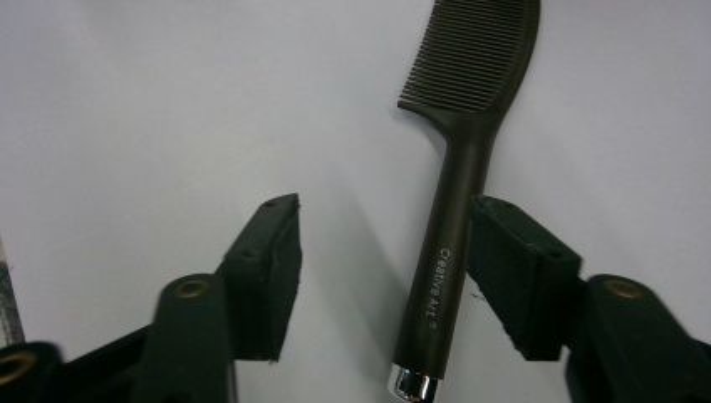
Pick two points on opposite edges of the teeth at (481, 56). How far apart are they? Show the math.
Physical span ~ 4.6 cm
Endpoints: (424, 35), (516, 69)
Span in the image = sqrt((516 - 424)**2 + (69 - 35)**2) = 98 px
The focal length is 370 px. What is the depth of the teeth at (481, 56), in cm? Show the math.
Distance from the camera = focal length * physical span / span in the image = 370 * 4.6 / 98 = 17.4 cm
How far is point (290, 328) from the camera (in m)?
0.147
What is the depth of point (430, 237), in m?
0.145
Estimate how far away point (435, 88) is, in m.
0.165
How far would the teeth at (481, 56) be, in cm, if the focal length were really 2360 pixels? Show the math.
Distance from the camera = focal length * physical span / span in the image = 2360 * 4.6 / 98 = 110.8 cm
